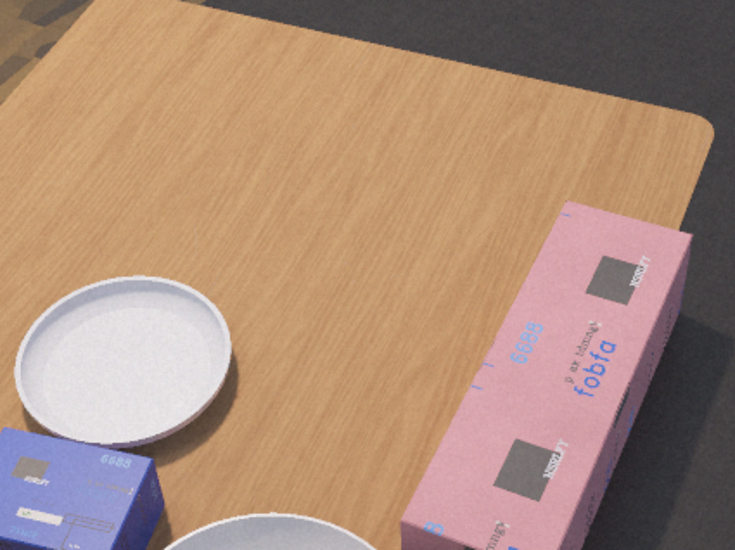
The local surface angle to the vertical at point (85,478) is 90 deg.
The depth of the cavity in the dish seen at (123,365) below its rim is 13 mm.
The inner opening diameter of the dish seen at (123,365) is 111 mm.
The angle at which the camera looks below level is 47 deg.
